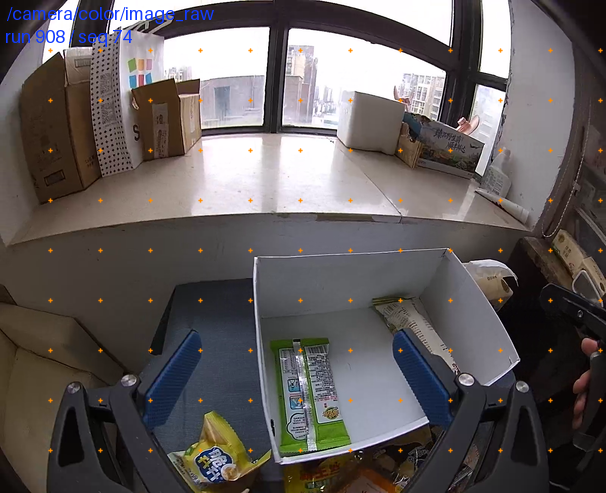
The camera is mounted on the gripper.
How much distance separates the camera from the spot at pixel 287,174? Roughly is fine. That's 417mm.
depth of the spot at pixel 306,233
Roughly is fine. It's about 337mm away.
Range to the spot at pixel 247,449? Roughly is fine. I'd say 197mm.
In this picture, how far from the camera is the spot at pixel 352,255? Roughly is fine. Maybe 276mm.
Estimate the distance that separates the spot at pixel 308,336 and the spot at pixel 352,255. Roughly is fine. roughly 130mm
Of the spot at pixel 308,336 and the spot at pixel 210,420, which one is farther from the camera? The spot at pixel 308,336 is further.
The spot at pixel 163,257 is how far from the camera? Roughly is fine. Estimated at 325mm.
